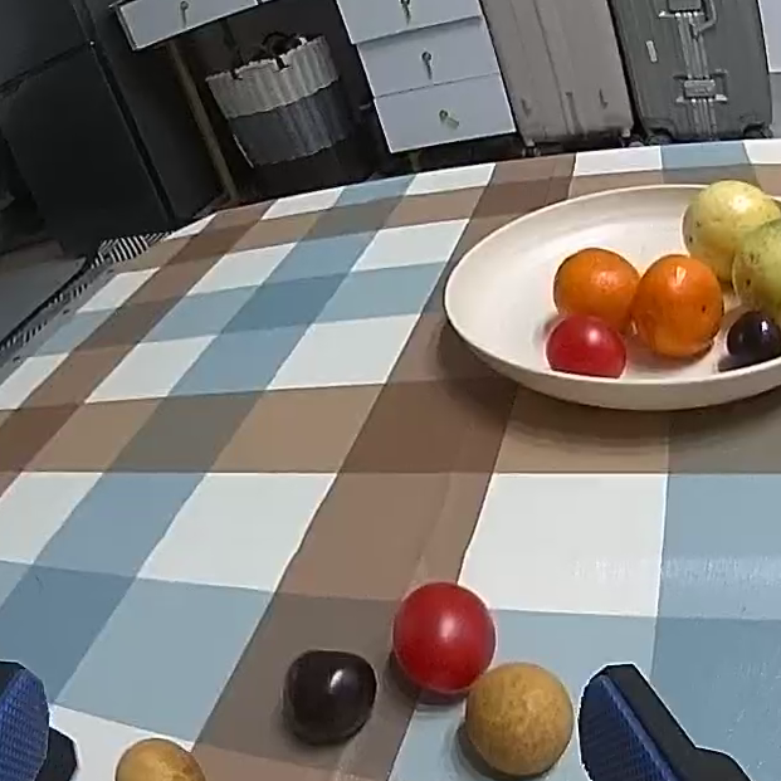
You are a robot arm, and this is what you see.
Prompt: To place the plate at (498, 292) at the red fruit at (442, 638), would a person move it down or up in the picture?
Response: down

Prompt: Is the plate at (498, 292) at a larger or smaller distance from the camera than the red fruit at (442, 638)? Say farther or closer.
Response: farther

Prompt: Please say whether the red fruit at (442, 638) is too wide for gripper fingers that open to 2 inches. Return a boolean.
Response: false

